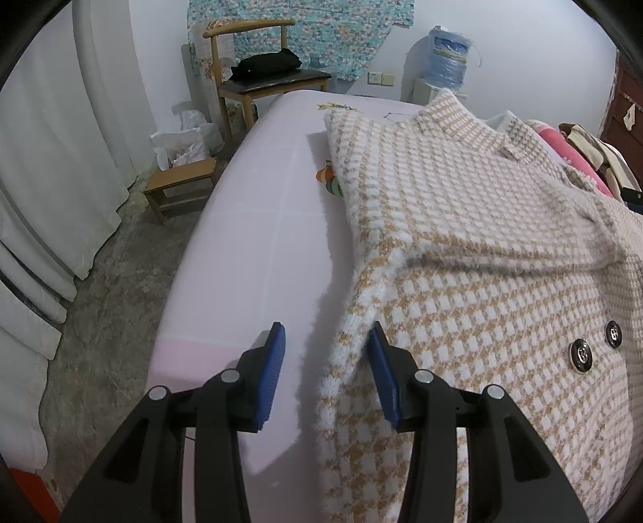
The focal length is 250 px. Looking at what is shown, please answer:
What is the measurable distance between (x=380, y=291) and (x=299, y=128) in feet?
0.739

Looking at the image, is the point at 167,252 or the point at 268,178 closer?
the point at 268,178

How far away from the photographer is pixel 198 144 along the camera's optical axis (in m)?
0.907

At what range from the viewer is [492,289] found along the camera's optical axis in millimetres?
129

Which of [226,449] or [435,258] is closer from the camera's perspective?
[226,449]

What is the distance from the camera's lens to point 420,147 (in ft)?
0.641

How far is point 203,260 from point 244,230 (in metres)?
0.034

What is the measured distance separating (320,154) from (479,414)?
224mm

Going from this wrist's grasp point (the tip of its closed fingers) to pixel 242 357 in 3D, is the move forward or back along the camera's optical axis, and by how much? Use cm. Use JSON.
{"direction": "back", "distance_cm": 4.0}

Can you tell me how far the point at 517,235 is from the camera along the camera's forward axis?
0.447 feet

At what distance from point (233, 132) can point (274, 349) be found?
1331mm

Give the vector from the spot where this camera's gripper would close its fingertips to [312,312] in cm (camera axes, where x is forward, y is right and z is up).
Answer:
(-0.5, -0.5, 1.4)

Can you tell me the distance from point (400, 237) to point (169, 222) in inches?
36.97

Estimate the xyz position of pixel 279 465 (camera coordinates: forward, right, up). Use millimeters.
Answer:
(83, -19, -86)

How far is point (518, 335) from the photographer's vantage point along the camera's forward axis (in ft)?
0.374

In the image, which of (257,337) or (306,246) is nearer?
(257,337)

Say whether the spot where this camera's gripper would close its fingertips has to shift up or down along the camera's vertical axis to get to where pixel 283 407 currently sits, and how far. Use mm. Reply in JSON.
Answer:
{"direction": "down", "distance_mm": 27}

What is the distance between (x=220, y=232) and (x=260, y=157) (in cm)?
9.8

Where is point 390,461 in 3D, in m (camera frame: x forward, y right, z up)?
(0.080, 0.029, -0.082)

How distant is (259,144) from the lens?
228mm

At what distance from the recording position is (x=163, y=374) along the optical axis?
0.341 ft

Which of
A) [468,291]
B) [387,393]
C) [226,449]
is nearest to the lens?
[226,449]

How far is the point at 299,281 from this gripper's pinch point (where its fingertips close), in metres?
0.032

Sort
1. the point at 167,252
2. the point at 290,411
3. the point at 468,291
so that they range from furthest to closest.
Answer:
the point at 167,252
the point at 468,291
the point at 290,411

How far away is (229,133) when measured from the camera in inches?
39.49

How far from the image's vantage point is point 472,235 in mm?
130

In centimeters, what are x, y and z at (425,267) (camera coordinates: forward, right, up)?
(13.2, 5.9, 0.2)
